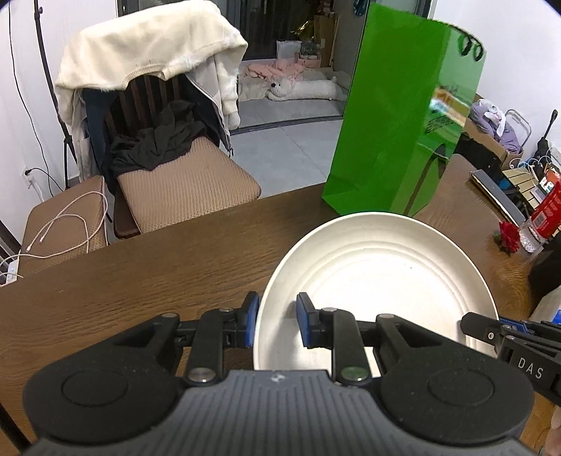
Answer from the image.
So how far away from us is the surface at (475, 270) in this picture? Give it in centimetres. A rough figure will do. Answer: roughly 17cm
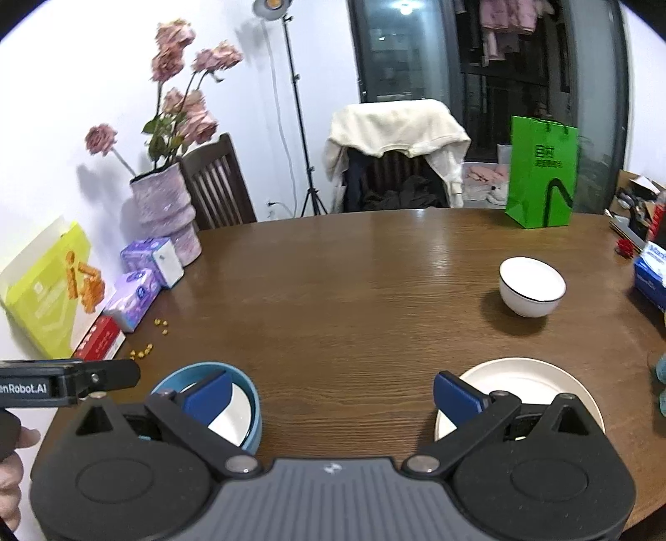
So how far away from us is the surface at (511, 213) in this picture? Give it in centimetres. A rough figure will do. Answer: roughly 70cm
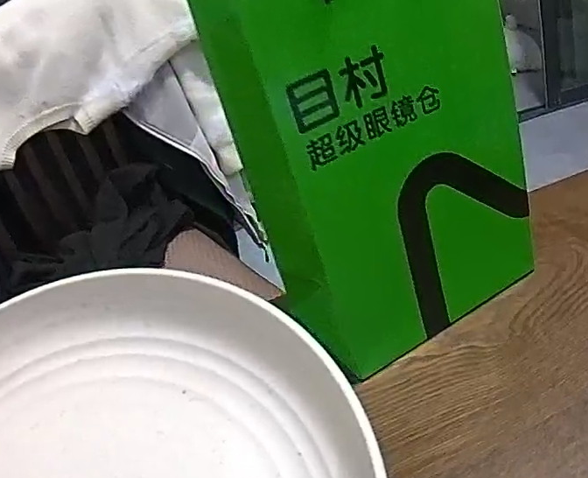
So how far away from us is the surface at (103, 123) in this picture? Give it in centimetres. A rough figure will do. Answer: roughly 116cm
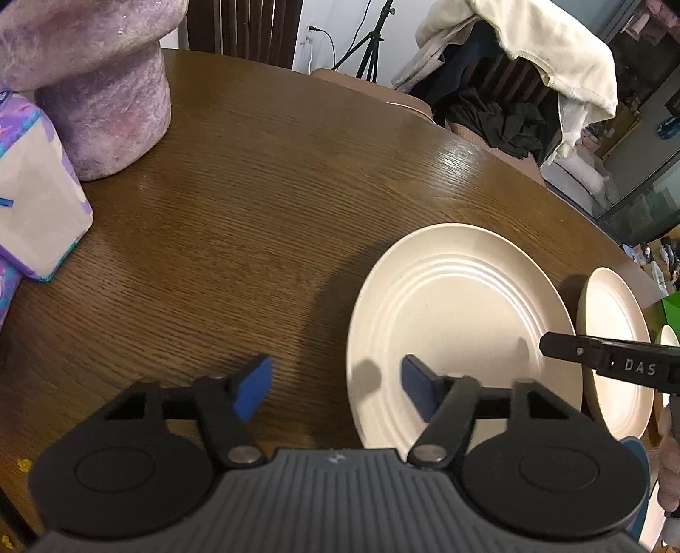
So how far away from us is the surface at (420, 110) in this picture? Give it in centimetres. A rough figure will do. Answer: roughly 82cm
